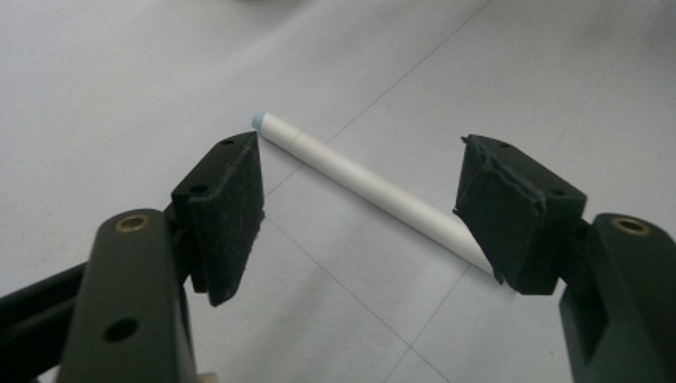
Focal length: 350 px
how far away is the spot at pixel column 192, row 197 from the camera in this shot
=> I'd estimate 77 mm.
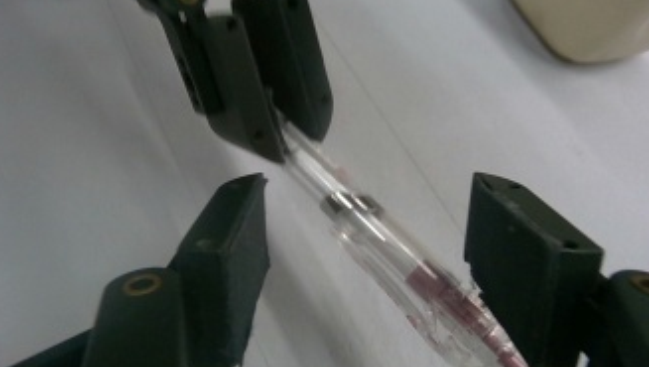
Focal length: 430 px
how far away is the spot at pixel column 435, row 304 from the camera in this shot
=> I'd estimate 100 mm.
